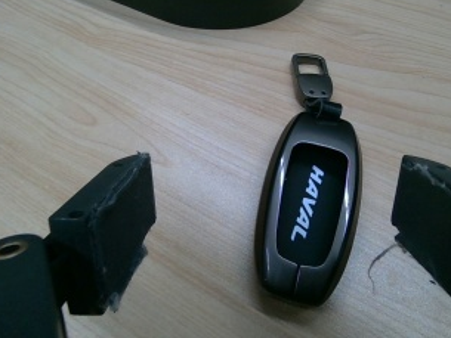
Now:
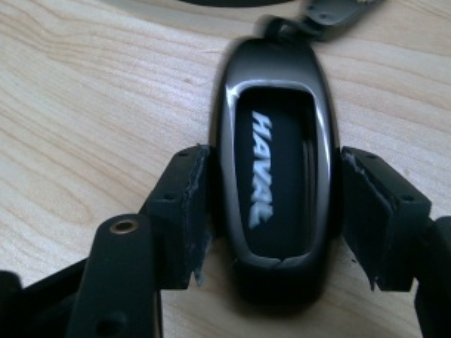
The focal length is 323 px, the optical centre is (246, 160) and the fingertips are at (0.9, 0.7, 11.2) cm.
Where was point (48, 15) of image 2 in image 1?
[90, 25]
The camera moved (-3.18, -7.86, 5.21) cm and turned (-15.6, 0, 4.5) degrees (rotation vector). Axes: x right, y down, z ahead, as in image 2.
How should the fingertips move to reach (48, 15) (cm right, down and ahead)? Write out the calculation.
Same point in image 1: (90, 25)
Lens distortion: small
Without the rotation = (90, 25) rotated by (15.6, 0, -4.5) degrees = (48, -79)
Parallax in y = -79 - 15 = -94 px
Pixels from centre = -79 - 160 = -239 px
Depth = (focal length × move down - pixels from centre × move ahead) / parallax = (323 × (-7.86) - (-239) × 5.21) / (-94) = (-2538.78 - (-1245.19)) / (-94) = -1293.59 / (-94) = 13.8 cm
Right of the camera = (x - centre x) × depth / focal length = (48 - 246) × 13.8 / 323 = -8.5 cm
Down from the camera = (y - centre y) × depth / focal length = (15 - 160) × 13.8 / 323 = -6.2 cm
Offset = (right, down, depth) - fingertips = (-8.5, -6.2, 13.8) - (0.9, 0.7, 11.2) = (-9.4, -6.9, 2.6) cm
Between the fingers? no
